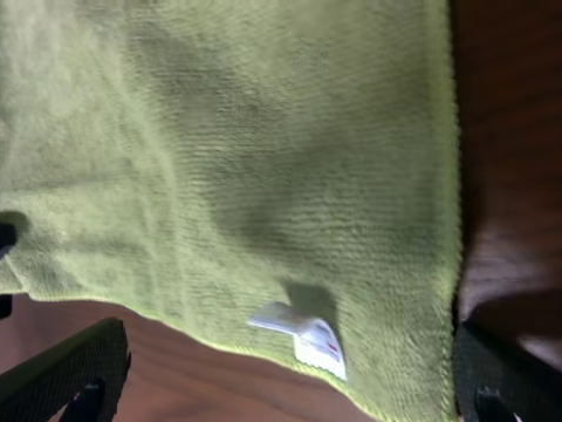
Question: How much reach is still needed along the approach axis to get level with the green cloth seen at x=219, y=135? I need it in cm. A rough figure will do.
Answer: 6

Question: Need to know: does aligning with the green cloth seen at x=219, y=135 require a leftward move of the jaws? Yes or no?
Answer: yes

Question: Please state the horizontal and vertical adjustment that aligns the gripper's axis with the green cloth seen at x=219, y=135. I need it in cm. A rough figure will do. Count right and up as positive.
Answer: -2, 4

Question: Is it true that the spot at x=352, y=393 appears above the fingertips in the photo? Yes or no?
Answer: no

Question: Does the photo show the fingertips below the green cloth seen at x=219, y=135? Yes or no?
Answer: yes

